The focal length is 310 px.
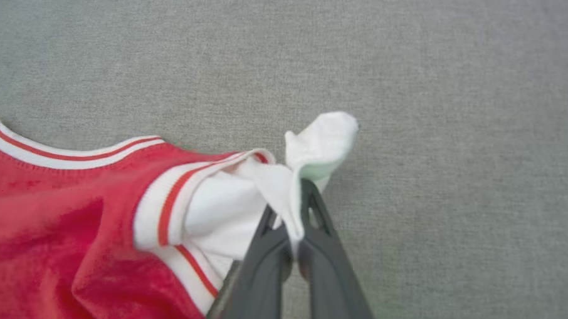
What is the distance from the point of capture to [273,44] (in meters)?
0.22

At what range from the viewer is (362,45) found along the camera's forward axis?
0.694 feet

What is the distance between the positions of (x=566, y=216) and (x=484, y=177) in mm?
47

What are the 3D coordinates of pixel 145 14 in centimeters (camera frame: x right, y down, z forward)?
(-11.3, -11.9, 25.3)

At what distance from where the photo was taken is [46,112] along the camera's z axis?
22.3 cm

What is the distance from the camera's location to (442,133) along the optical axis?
181mm

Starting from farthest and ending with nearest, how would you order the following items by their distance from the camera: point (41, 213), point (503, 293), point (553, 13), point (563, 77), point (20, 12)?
point (20, 12), point (553, 13), point (563, 77), point (41, 213), point (503, 293)

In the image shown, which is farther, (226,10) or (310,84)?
(226,10)

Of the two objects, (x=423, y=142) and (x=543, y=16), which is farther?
(x=543, y=16)

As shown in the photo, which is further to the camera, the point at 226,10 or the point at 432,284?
the point at 226,10

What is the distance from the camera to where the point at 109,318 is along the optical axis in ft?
0.50

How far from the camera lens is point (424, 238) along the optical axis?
6.31 inches

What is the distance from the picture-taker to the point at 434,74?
19.7 cm

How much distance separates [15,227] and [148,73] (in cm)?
12.8

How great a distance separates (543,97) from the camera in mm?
185

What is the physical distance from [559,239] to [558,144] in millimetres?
58

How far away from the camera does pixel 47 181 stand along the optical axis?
19.3cm

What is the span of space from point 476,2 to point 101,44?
288mm

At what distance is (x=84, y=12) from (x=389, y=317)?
328 mm

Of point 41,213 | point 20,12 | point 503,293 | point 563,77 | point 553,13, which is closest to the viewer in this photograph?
point 503,293

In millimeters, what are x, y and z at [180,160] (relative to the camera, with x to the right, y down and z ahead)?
(-59, 0, 177)

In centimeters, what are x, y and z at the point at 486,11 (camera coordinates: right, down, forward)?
(14.6, -10.7, 21.6)

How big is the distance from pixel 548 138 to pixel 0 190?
1.126 ft
